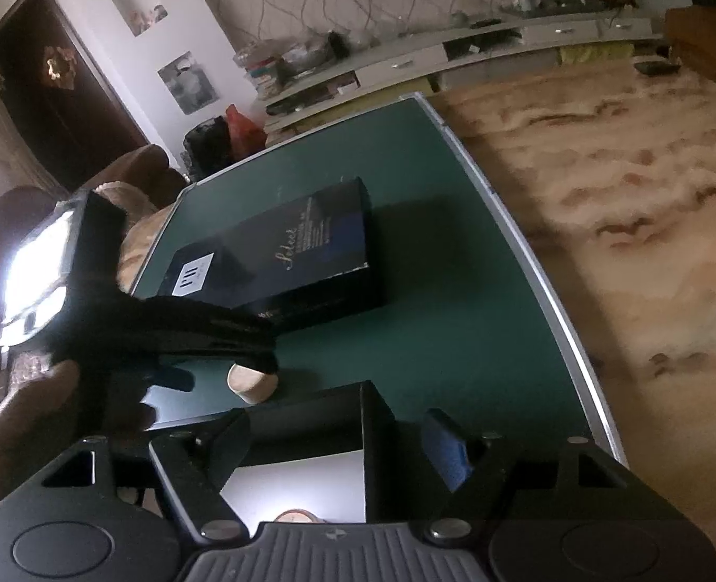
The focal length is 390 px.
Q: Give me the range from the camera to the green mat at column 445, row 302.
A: roughly 0.327 m
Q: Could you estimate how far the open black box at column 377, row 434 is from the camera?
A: roughly 0.216 m
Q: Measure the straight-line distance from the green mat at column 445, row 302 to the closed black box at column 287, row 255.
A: roughly 0.155 m
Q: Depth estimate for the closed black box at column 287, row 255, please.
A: roughly 0.374 m
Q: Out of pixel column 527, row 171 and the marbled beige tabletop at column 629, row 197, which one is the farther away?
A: pixel column 527, row 171
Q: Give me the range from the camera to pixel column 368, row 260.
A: roughly 0.328 m
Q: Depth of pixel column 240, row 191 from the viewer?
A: roughly 0.670 m
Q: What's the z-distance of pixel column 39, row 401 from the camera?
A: roughly 0.121 m
